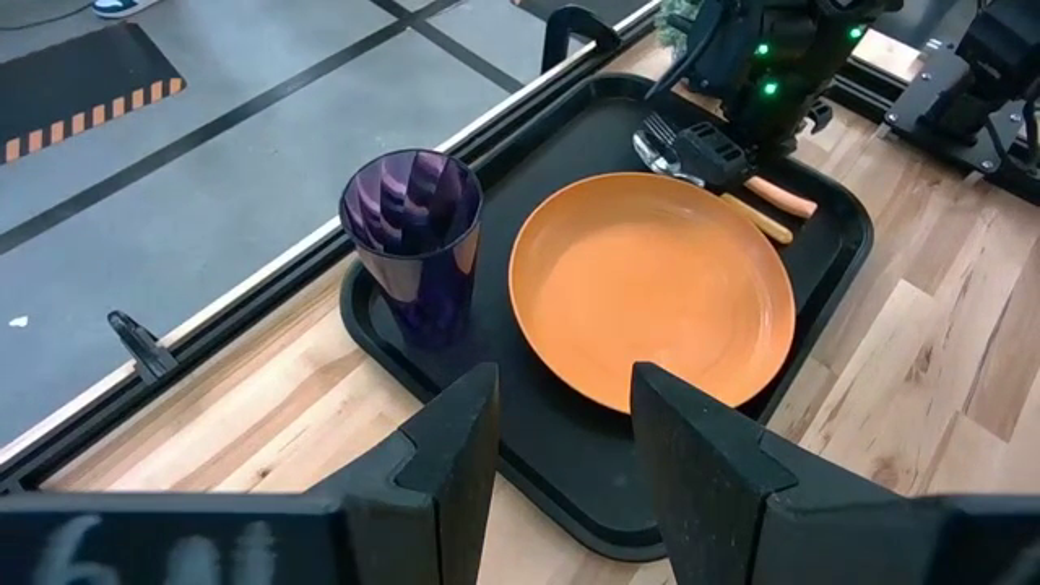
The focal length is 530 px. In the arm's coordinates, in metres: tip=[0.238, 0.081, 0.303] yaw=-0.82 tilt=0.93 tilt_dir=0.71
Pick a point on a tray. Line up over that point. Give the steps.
Tray: pixel (569, 462)
Spot straight below the gripper: (515, 568)
Offset right in the picture ≈ 0.042 m
Offset up in the picture ≈ 0.076 m
Picture right, in the arm's axes = (cos(yaw), sin(yaw)) = (cos(-0.82), sin(-0.82)) = (0.682, -0.731)
Picture up, in the arm's axes = (-sin(yaw), cos(yaw)) = (0.731, 0.682)
Move = offset right * picture right + offset up * picture up = 0.042 * (0.682, -0.731) + 0.076 * (0.731, 0.682) = (0.084, 0.021) m
New position = tip + move = (0.238, 0.081) + (0.084, 0.021) = (0.322, 0.102) m
Length of the move = sqrt(0.084^2 + 0.021^2) = 0.087 m
Lined up already (within 0.02 m)? 0.087 >= 0.02, so no
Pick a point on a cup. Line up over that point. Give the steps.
Cup: pixel (413, 197)
Spot straight below the gripper: (515, 568)
Offset right in the picture ≈ -0.078 m
Offset up in the picture ≈ 0.217 m
Picture right, in the arm's axes = (cos(yaw), sin(yaw)) = (cos(-0.82), sin(-0.82)) = (0.682, -0.731)
Picture up, in the arm's axes = (-sin(yaw), cos(yaw)) = (0.731, 0.682)
Move = offset right * picture right + offset up * picture up = -0.078 * (0.682, -0.731) + 0.217 * (0.731, 0.682) = (0.105, 0.205) m
New position = tip + move = (0.238, 0.081) + (0.105, 0.205) = (0.343, 0.286) m
Length of the move = sqrt(0.105^2 + 0.205^2) = 0.230 m
Lined up already (within 0.02 m)? 0.230 >= 0.02, so no
